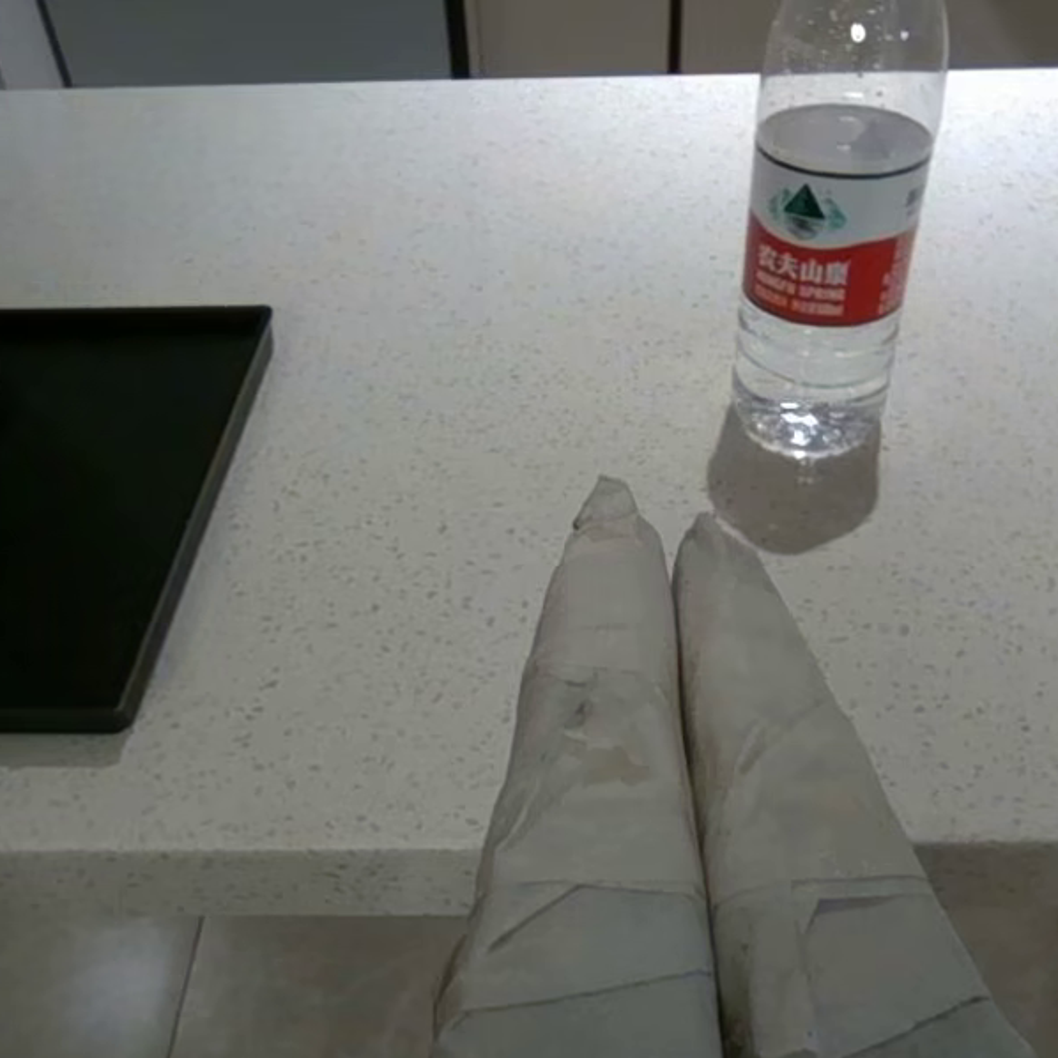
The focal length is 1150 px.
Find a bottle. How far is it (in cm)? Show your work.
Location: (827, 112)
Endpoints: (749, 217), (913, 233)
Size in pixels = √((913 − 749)² + (233 − 217)²) = 165 px
Physical size ≈ 5.7 cm
Distance = focal length × physical size ÷ size in pixels = 1150 × 5.7 ÷ 165 = 39.7 cm
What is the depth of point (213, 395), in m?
0.487
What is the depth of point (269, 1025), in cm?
115.1
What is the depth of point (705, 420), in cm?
47.7
